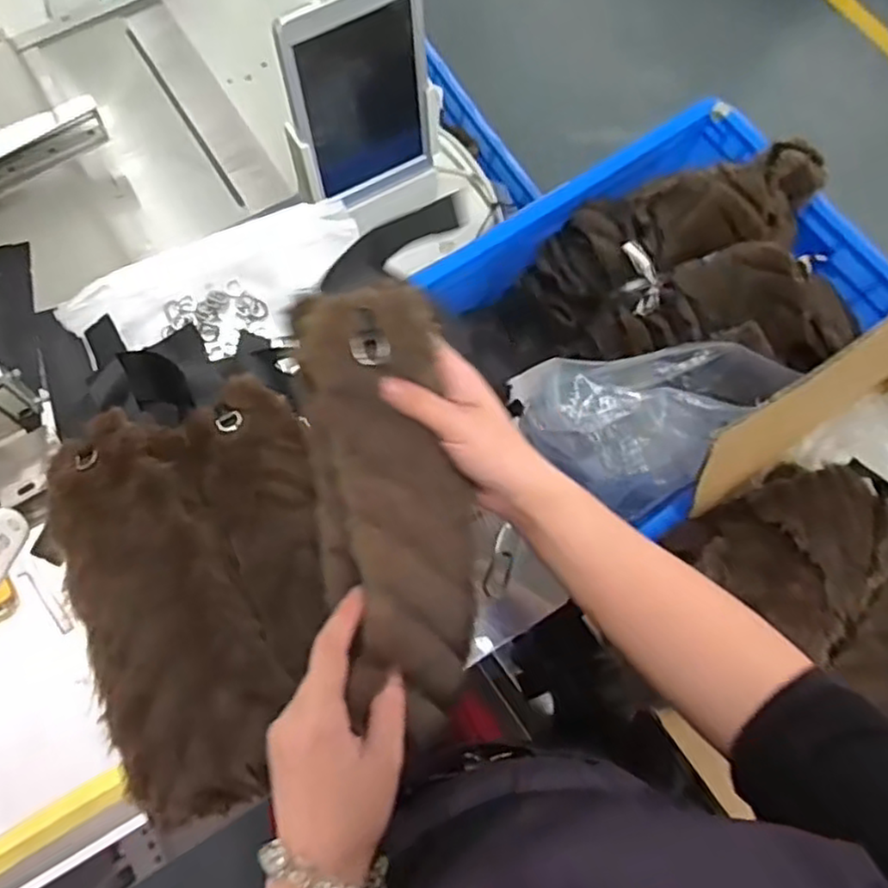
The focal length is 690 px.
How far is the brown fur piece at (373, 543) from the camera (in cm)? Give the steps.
Edges: (361, 284), (428, 749)
True span ≈ 27.2 cm
Span in the image = √((428 − 361)² + (749 − 284)²) = 470 px
Depth = focal length × true span / span in the image = 690 × 27.2 / 470 = 39.9 cm
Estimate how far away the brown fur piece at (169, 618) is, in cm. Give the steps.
Edges: (103, 415), (235, 807)
True span ≈ 28.3 cm
Span in the image = √((235 − 103)² + (807 − 415)²) = 414 px
Depth = focal length × true span / span in the image = 690 × 28.3 / 414 = 47.2 cm
